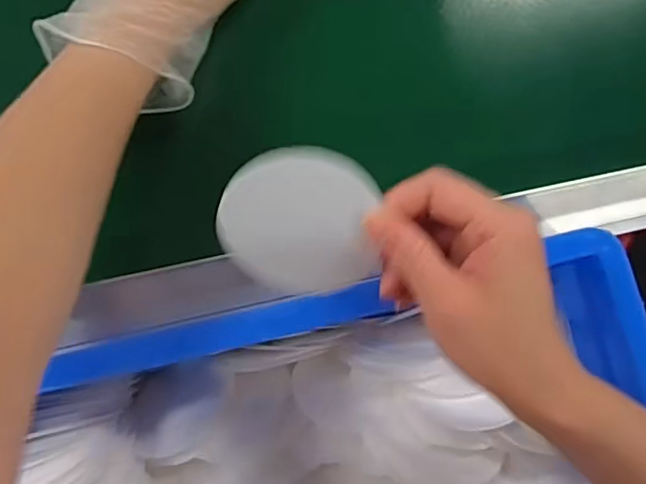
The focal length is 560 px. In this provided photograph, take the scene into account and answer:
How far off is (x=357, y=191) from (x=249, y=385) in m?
0.20

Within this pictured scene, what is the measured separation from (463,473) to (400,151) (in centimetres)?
21.7

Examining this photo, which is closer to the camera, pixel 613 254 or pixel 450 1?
pixel 613 254

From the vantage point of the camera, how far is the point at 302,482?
0.35m

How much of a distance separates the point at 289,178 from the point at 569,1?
0.25 meters

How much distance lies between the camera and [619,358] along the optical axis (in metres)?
0.31

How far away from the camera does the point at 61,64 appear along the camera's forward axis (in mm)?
273

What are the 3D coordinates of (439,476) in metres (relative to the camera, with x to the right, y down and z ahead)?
(0.068, 0.134, 0.319)

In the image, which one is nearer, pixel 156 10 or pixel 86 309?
pixel 156 10

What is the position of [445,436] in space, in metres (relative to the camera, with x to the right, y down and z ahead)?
(0.073, 0.114, 0.324)

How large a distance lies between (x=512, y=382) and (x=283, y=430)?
189 millimetres

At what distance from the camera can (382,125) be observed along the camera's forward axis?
39.5cm

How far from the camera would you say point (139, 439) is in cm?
37.9

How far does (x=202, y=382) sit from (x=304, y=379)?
7.2cm

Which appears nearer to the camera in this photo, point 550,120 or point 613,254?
point 613,254

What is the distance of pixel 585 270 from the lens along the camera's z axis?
12.73 inches

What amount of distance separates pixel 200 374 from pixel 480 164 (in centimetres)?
24.7

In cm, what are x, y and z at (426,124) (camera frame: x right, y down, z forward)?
(7.6, -8.5, 39.3)

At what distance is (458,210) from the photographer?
230 mm

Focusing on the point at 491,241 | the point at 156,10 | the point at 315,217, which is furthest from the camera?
the point at 156,10

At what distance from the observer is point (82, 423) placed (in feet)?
1.16

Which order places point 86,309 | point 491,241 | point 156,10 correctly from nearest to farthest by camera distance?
1. point 491,241
2. point 156,10
3. point 86,309

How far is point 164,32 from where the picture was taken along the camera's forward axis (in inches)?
11.41
